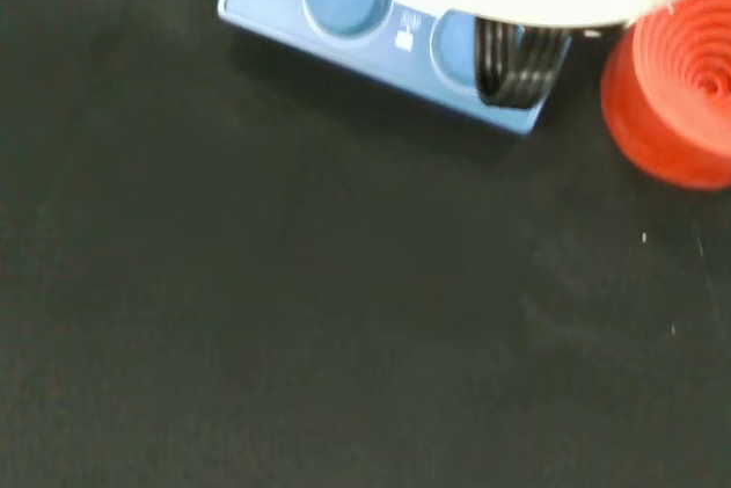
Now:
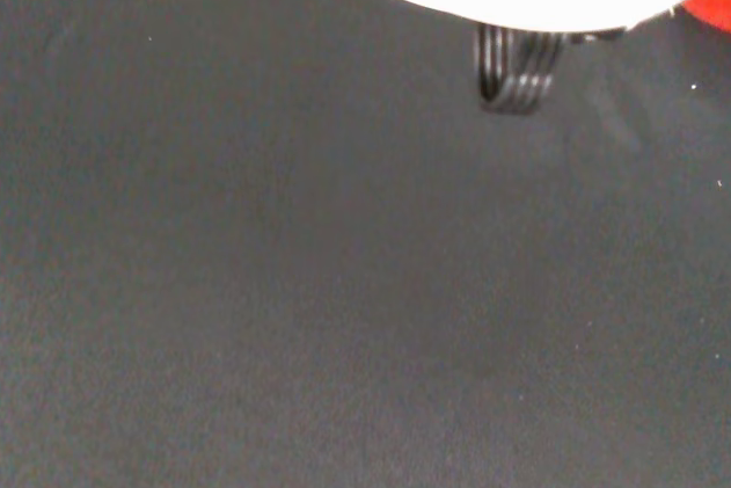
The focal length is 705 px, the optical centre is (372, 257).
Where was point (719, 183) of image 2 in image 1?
[672, 332]
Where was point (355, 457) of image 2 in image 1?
out of view
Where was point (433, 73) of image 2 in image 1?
[391, 227]
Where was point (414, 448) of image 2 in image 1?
out of view
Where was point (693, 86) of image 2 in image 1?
[643, 234]
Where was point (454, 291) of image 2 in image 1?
[412, 439]
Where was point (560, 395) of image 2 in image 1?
out of view
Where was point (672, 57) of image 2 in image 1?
[620, 210]
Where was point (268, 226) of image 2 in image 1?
[233, 374]
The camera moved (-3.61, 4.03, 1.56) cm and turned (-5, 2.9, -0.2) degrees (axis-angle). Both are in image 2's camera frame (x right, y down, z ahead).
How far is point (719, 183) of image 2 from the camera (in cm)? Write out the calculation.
Match in image 1: (672, 332)
Lens distortion: small
Corrected for the turn = (672, 332) rotated by (5, -2.9, 0.2) degrees = (629, 270)
Disparity in x = 629 - 719 = -90 px
Pixels from centre = 629 - 372 = 257 px
Depth = (focal length * move right - pixels from centre * move ahead) / disparity = (705 * (-3.61) - 257 * 1.56) / (-90) = (-2545.05 - 400.92) / (-90) = -2945.97 / (-90) = 32.7 cm
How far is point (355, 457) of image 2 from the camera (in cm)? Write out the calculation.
Match in image 1: out of view, so can't triangulate
Estimated depth: about 32.0 cm
